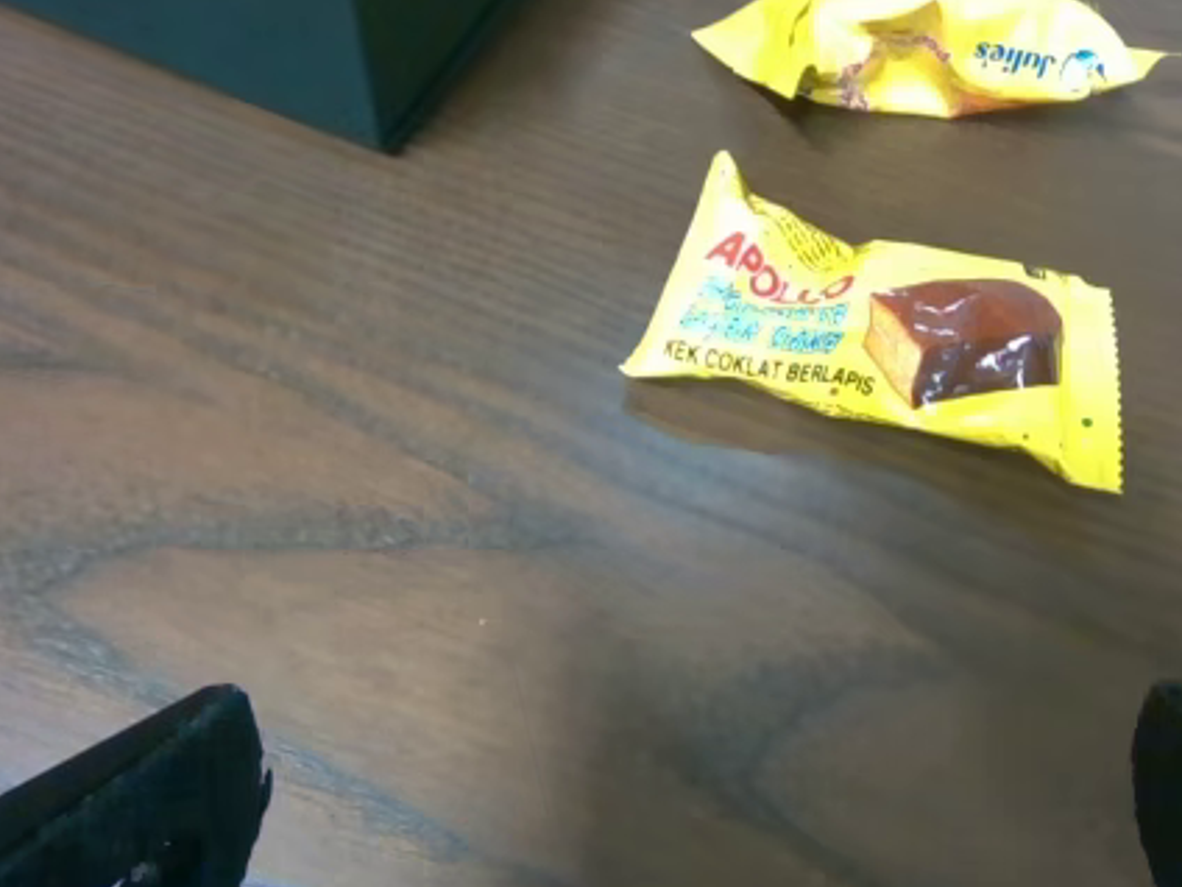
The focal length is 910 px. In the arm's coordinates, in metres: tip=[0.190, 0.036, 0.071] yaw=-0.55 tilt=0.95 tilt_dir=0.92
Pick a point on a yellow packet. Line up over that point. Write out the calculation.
Yellow packet: pixel (935, 341)
Where the gripper would land: (622, 830)
Offset right in the image ≈ 0.061 m
Offset up in the image ≈ 0.095 m
Image right, in the arm's axes = (cos(yaw), sin(yaw)) = (cos(-0.55), sin(-0.55)) = (0.853, -0.523)
Image up, in the arm's axes = (-sin(yaw), cos(yaw)) = (0.523, 0.853)
Move = offset right × image right + offset up × image up = 0.061 × (0.853, -0.523) + 0.095 × (0.523, 0.853) = (0.102, 0.049) m
New position = tip + move = (0.190, 0.036) + (0.102, 0.049) = (0.292, 0.085) m
Length of the move = √(0.102² + 0.049²) = 0.113 m
Lined up before moving (within 0.02 m)? 0.113 ≥ 0.02, so no
